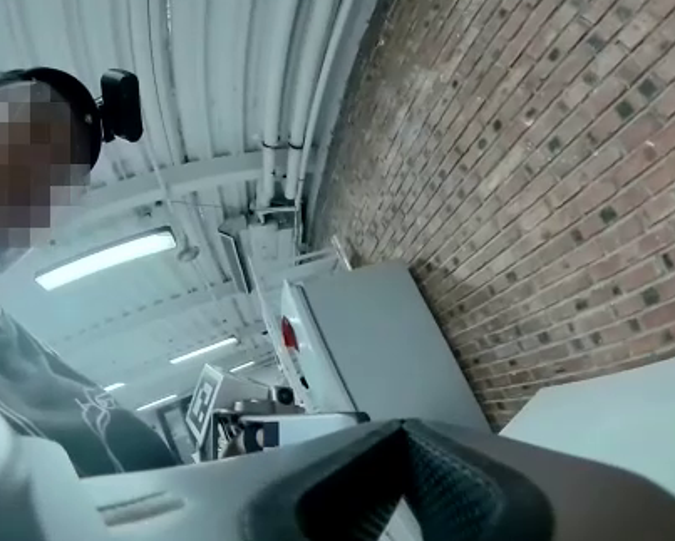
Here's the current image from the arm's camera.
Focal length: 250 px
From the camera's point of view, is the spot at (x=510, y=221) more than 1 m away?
No
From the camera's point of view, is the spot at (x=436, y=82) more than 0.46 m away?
Yes
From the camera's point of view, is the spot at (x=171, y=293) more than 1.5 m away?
Yes
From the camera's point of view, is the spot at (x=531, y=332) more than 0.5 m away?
Yes
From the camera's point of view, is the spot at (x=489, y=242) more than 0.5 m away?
Yes
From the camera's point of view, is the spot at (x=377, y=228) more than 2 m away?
No
